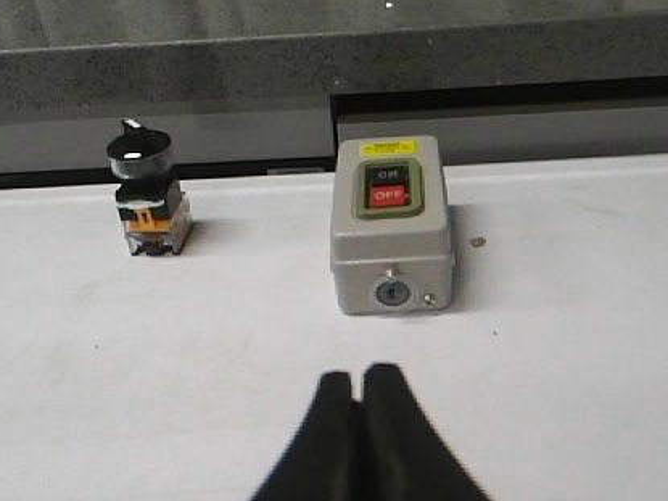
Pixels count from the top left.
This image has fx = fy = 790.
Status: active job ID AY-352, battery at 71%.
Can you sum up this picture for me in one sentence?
A robot gripper points towards a white surface on which a black rotary switch and a grey box with ON and OFF buttons are standing.

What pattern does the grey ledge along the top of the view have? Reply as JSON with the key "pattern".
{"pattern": "speckled"}

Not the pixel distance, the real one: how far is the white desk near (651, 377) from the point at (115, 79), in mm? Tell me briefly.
Roughly 346 millimetres.

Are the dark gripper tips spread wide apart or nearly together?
Nearly together

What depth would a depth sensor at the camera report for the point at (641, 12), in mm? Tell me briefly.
Estimated at 445 millimetres.

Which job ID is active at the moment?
AY-352

